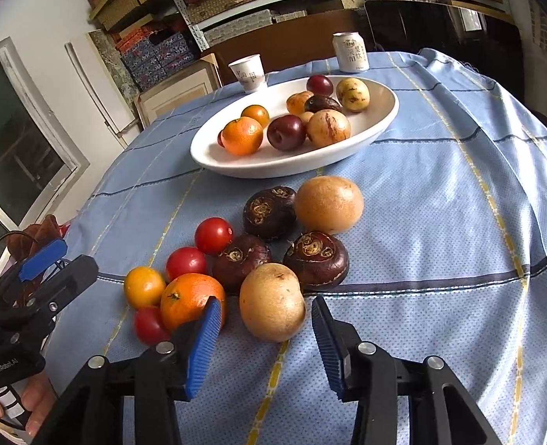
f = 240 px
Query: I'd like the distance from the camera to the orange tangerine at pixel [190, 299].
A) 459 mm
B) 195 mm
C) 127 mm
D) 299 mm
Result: C
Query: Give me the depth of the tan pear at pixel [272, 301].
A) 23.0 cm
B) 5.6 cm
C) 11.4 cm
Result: C
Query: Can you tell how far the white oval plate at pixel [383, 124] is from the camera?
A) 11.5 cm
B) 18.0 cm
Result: B
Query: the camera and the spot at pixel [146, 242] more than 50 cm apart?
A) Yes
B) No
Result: B
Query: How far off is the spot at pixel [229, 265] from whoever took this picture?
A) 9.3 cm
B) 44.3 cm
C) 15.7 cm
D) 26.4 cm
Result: C
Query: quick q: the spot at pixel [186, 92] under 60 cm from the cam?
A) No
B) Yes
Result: A
